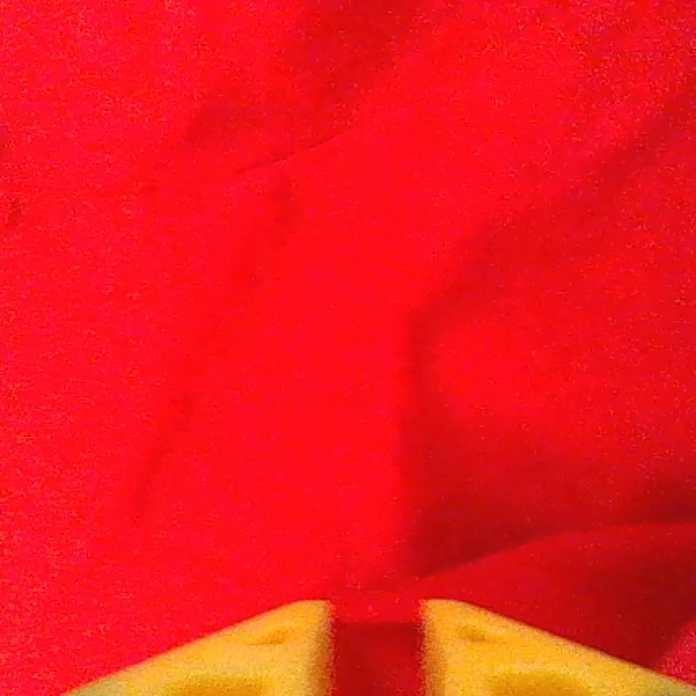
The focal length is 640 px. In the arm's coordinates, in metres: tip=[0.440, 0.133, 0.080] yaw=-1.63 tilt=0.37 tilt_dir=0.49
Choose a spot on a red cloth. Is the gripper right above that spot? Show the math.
Red cloth: at (343, 245)
Going straight down, the gripper lands at: (424, 506)
Error right in the picture ≈ -0.019 m
Error up in the picture ≈ 0.061 m
Picture right, in the arm's axes = (cos(yaw), sin(yaw)) = (cos(-1.63), sin(-1.63)) = (-0.059, -0.998)
Picture up, in the arm's axes = (-sin(yaw), cos(yaw)) = (0.998, -0.059)
Move = error right × picture right + error up × picture up = -0.019 × (-0.059, -0.998) + 0.061 × (0.998, -0.059) = (0.062, 0.015) m
Goal = tip + move = (0.440, 0.133) + (0.062, 0.015) = (0.502, 0.148) m
Length of the move = √(0.062² + 0.015²) = 0.064 m
Lined up (within 0.02 m)? 0.064 ≥ 0.02, so no
